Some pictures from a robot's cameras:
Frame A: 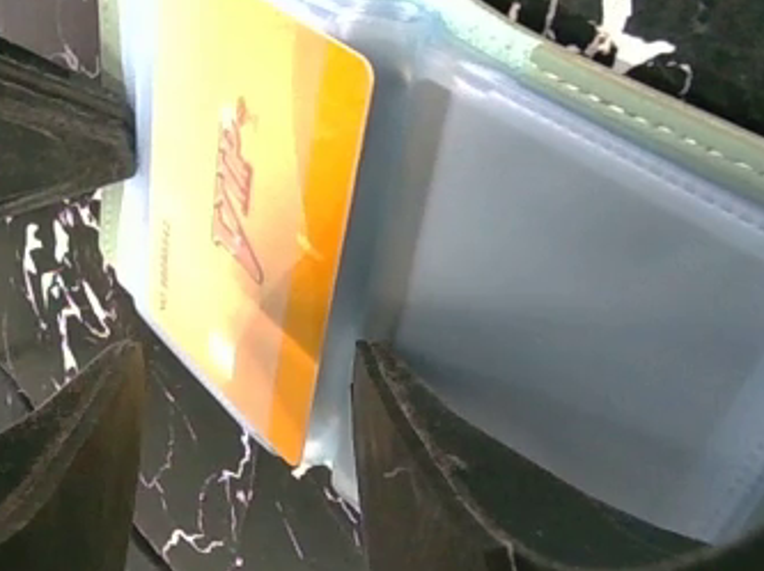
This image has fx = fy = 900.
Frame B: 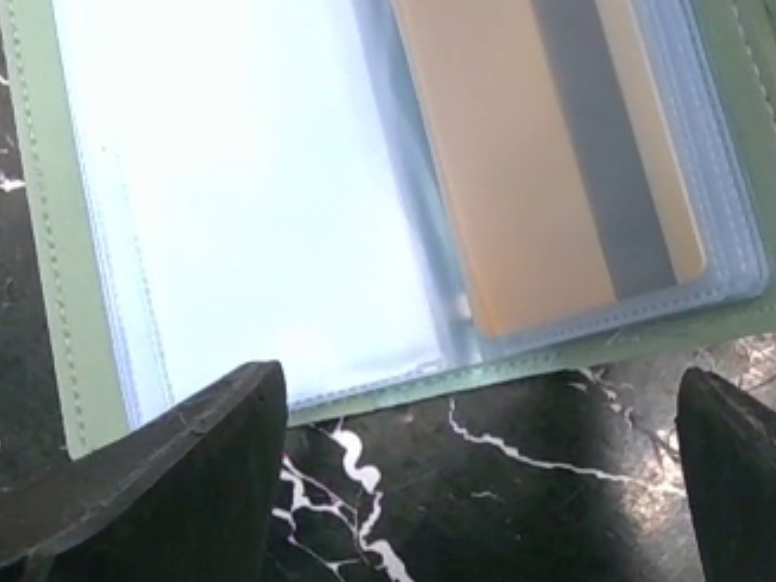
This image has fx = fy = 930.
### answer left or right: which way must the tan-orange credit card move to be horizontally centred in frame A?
right

